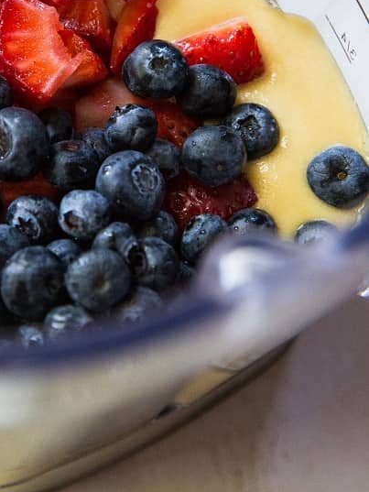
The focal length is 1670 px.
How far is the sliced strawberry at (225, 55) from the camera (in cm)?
43.8
